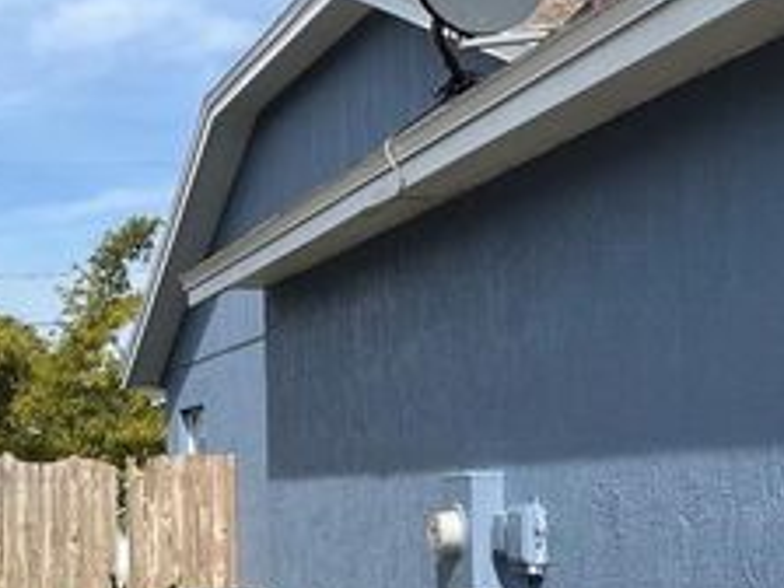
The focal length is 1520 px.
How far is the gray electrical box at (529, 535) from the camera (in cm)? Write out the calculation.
Endpoints: (530, 500), (531, 580)
True span ≈ 26.2 cm
Span in pixels = √((531 - 530)² + (580 - 500)²) = 80 px
Depth = focal length × true span / span in pixels = 1520 × 26.2 / 80 = 497.8 cm
